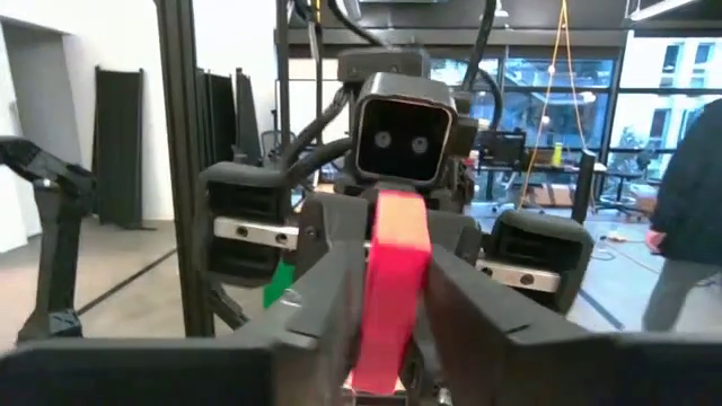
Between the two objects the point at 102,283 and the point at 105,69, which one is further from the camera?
the point at 105,69

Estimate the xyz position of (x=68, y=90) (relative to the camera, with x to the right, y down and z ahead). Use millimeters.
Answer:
(-3062, -1153, 3800)

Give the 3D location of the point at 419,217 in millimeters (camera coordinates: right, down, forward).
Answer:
(18, 5, 109)

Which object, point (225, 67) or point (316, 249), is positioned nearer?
point (316, 249)

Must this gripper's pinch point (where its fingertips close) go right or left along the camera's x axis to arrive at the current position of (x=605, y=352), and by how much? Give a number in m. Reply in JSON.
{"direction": "right", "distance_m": 0.016}

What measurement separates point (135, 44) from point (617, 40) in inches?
216.82

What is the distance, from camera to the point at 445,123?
17.4 cm

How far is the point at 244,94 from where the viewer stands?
4.049 metres

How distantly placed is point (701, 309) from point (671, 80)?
11.090 ft

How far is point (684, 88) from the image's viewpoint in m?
4.563

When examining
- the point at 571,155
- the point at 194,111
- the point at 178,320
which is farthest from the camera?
the point at 571,155

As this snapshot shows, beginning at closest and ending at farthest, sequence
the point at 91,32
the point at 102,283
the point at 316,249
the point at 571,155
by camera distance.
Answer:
the point at 316,249 → the point at 102,283 → the point at 91,32 → the point at 571,155

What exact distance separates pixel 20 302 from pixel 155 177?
1.876m

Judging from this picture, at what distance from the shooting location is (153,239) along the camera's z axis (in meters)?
3.723

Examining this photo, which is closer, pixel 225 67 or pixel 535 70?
pixel 225 67

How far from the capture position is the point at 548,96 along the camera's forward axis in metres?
4.524

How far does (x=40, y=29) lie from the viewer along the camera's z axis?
3557 millimetres

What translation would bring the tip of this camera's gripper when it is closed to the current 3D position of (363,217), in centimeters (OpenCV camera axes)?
(-0.9, -1.2, 4.9)

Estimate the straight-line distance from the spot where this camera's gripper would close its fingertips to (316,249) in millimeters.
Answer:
60

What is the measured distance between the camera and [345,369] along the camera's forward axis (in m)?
0.092

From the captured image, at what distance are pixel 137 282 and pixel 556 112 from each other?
4.897 m

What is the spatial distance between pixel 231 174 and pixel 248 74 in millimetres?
4471

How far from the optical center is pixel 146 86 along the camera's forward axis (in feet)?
12.623

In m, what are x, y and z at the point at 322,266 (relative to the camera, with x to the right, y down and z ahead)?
(-0.009, 0.016, 0.087)

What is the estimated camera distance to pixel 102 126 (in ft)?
12.529

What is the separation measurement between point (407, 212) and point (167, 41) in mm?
473

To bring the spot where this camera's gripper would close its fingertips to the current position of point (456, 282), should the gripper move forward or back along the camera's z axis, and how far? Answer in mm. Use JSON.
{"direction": "back", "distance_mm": 29}
